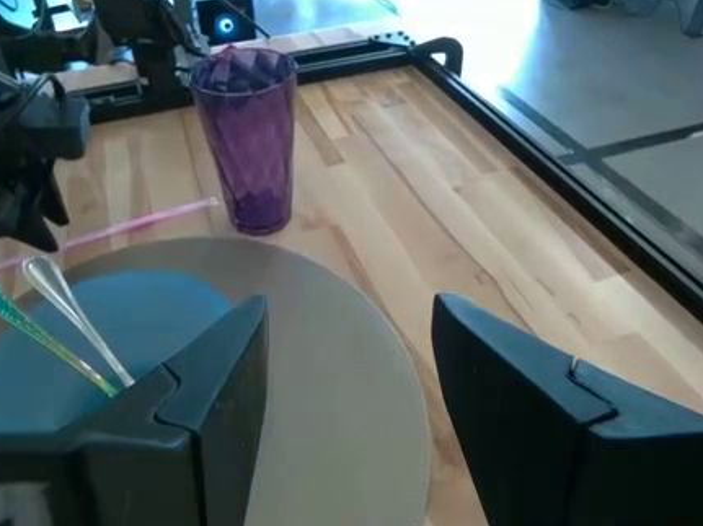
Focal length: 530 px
To move the purple ribbed cup farther from the middle of the picture, which way would it have to go, right or left?
(A) right
(B) left
(B)
For someone being photographed and looking back at this camera, is the purple ribbed cup on their left or right?
(A) right
(B) left
(A)
